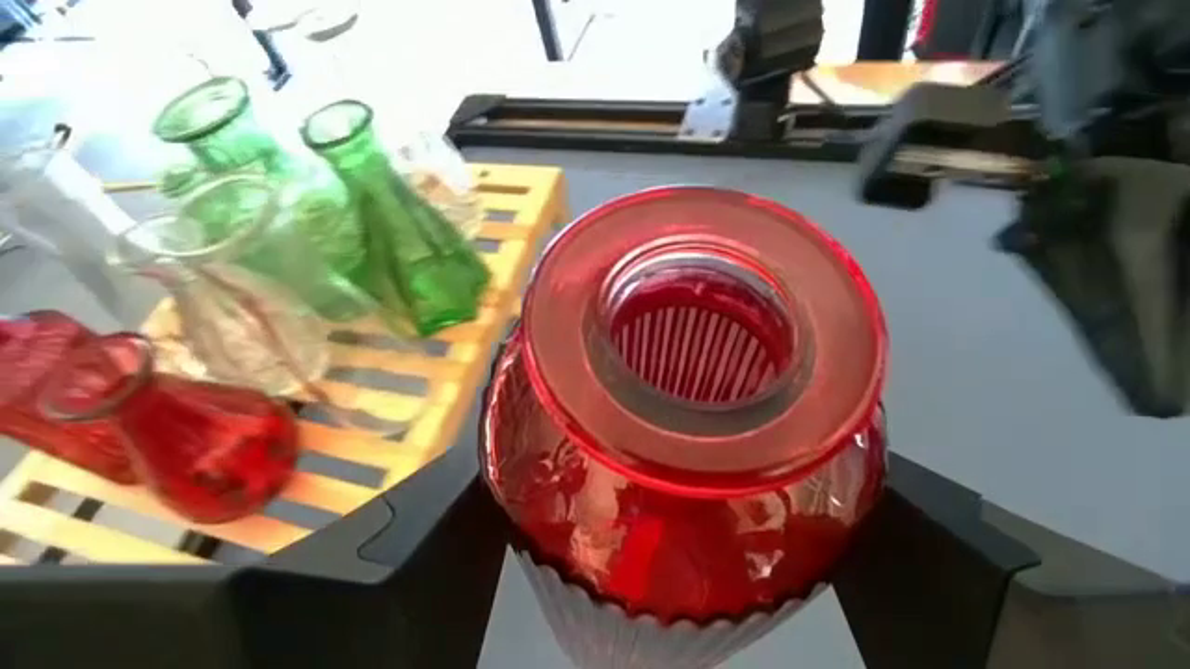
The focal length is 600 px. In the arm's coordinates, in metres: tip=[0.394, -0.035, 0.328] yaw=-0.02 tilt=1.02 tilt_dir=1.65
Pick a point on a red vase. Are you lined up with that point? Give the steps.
Red vase: at (683, 445)
Spot straight below the gripper: (656, 445)
Gap right in the picture ~ 0.005 m
Gap up in the picture ~ -0.021 m
Picture right, in the arm's axes = (cos(yaw), sin(yaw)) = (cos(-0.02), sin(-0.02)) = (1.000, -0.020)
Picture up, in the arm's axes = (-sin(yaw), cos(yaw)) = (0.020, 1.000)
Move = gap right * picture right + gap up * picture up = 0.005 * (1.000, -0.020) + (-0.021) * (0.020, 1.000) = (0.005, -0.021) m
Goal = tip + move = (0.394, -0.035) + (0.005, -0.021) = (0.399, -0.056) m
Distance to move = sqrt(0.005**2 + (-0.021)**2) = 0.022 m
Lined up (within 0.02 m)? 0.022 >= 0.02, so no
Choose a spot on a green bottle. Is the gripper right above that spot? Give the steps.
Green bottle: at (428, 270)
Spot straight below the gripper: (656, 445)
Gap right in the picture ~ -0.125 m
Gap up in the picture ~ 0.181 m
Picture right, in the arm's axes = (cos(yaw), sin(yaw)) = (cos(-0.02), sin(-0.02)) = (1.000, -0.020)
Picture up, in the arm's axes = (-sin(yaw), cos(yaw)) = (0.020, 1.000)
Move = gap right * picture right + gap up * picture up = -0.125 * (1.000, -0.020) + 0.181 * (0.020, 1.000) = (-0.121, 0.183) m
Goal = tip + move = (0.394, -0.035) + (-0.121, 0.183) = (0.273, 0.148) m
Distance to move = sqrt((-0.121)**2 + 0.183**2) = 0.219 m
Lined up (within 0.02 m)? 0.219 >= 0.02, so no
